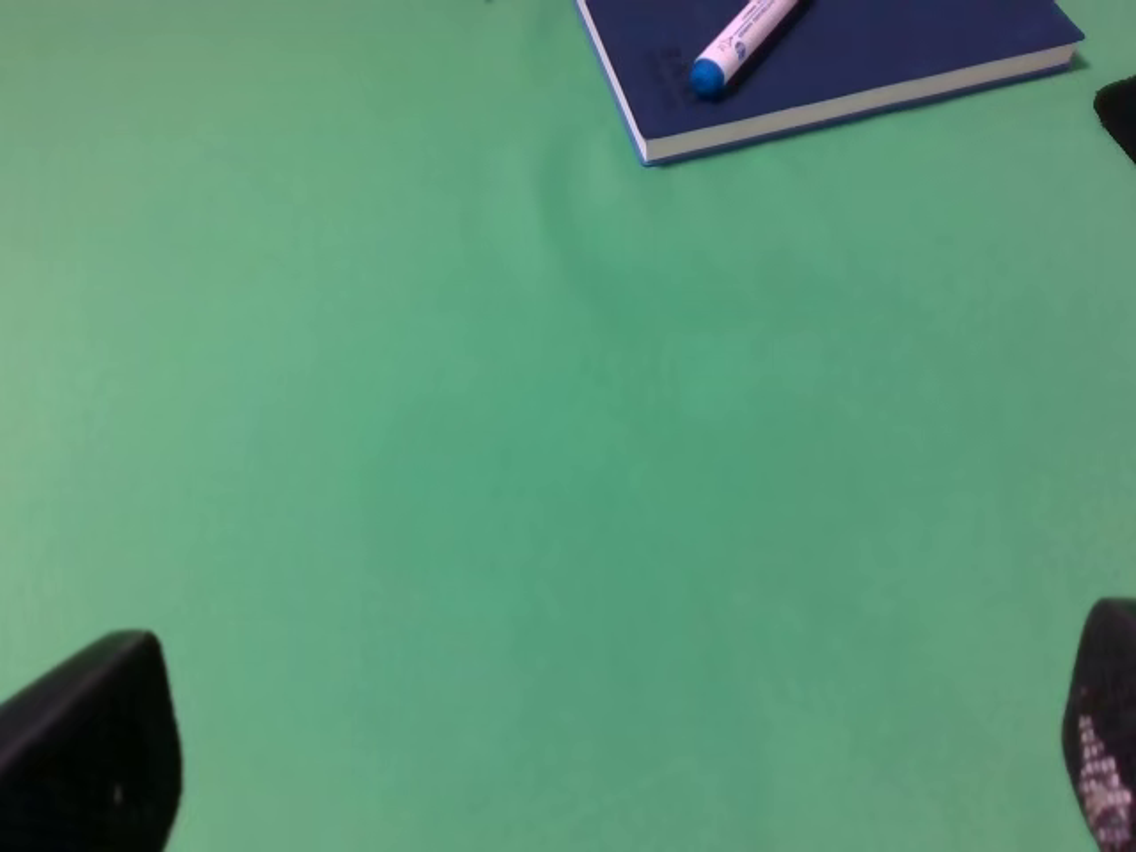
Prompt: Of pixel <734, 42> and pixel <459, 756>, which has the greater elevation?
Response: pixel <734, 42>

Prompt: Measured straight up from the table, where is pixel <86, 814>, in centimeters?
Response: ~25.0 cm

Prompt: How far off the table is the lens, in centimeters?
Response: ~35.3 cm

